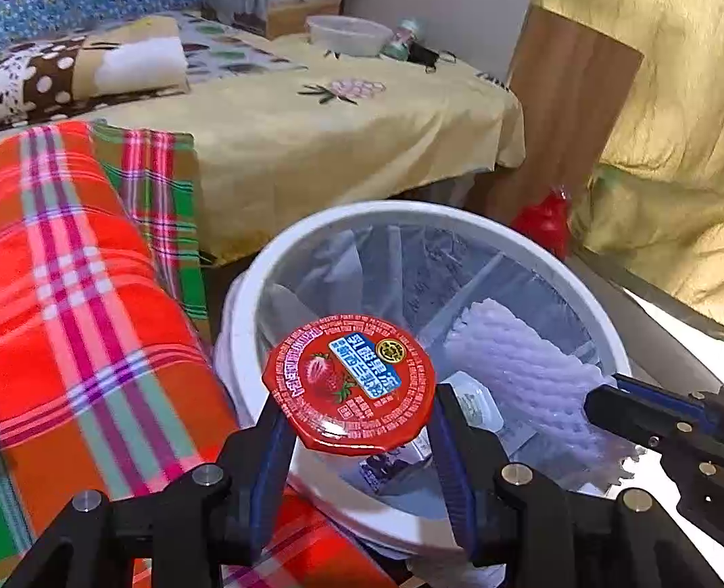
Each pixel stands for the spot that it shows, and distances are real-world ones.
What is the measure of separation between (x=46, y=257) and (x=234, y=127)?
0.396m

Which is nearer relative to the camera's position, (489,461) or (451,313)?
(489,461)

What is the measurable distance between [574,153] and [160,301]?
965mm

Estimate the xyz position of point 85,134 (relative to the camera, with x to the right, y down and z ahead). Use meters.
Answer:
(-0.279, -0.159, 0.330)

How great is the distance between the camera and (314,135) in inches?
22.82

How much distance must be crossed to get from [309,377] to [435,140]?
0.727 metres

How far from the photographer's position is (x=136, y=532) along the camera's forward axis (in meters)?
0.062

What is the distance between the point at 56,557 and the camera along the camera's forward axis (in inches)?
1.91

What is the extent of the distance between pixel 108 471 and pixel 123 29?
775 millimetres

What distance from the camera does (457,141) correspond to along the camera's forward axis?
2.580 feet

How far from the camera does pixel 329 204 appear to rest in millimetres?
664

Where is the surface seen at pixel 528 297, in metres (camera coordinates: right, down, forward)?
(0.129, 0.003, 0.304)

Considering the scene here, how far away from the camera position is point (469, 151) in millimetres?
820

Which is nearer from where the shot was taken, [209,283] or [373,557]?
[373,557]

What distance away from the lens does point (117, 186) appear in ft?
1.204

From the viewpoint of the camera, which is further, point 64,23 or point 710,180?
point 64,23

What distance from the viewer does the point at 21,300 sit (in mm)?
167

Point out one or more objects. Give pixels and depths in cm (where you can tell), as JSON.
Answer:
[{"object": "clear plastic bowl", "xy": [348, 32]}, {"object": "white trash bin", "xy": [593, 311], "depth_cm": 25.8}, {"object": "jelly cup", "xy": [350, 390], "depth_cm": 10.8}, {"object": "net", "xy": [525, 374]}, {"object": "plaid blanket", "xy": [51, 287], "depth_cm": 17.7}, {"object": "yellow sheet", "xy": [301, 131], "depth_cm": 56.8}]
